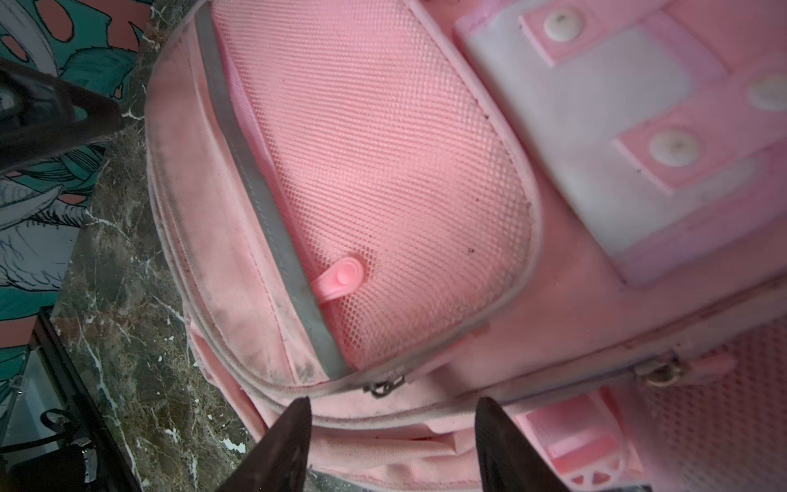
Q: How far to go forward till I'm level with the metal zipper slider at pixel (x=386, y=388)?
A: 1.6 centimeters
